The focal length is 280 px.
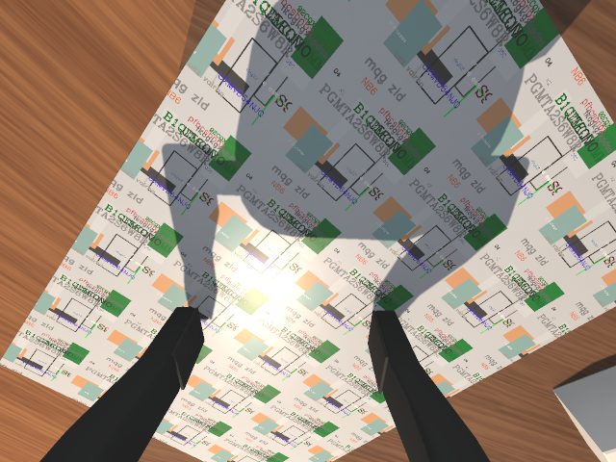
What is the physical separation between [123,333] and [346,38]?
175 mm

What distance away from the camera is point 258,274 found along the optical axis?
0.14m

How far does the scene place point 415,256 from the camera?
0.13 m

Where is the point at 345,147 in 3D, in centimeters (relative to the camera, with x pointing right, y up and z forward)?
(1.4, 3.2, 10.9)

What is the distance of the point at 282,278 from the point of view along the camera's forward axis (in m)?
0.14

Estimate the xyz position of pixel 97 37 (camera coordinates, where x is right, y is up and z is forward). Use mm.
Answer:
(-72, 66, 97)

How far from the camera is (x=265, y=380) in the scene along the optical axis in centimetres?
16.8

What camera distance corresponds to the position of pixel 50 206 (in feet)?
0.41

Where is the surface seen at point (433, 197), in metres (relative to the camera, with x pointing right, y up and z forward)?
(0.052, 0.014, 0.117)

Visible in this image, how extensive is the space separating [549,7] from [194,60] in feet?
0.38

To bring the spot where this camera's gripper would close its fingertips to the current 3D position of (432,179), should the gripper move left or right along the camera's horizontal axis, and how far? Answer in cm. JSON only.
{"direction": "right", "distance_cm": 6.1}

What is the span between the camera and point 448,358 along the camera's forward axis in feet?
0.51

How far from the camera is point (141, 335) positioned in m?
0.15

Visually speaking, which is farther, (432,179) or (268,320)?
(268,320)

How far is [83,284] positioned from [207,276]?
63 millimetres

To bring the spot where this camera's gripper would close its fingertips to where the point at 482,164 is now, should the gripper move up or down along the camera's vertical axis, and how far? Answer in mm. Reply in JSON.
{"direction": "up", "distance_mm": 72}

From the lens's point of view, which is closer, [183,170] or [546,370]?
[183,170]

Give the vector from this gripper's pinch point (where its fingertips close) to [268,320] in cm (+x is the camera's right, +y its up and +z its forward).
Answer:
(-1.0, 0.0, 0.9)

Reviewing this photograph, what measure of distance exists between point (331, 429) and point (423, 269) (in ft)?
0.43

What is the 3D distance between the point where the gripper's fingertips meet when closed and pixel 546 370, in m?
0.15

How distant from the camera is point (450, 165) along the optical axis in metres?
0.11

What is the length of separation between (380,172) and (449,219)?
0.121 ft

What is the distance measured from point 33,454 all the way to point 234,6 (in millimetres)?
324

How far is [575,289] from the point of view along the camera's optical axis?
0.13 meters
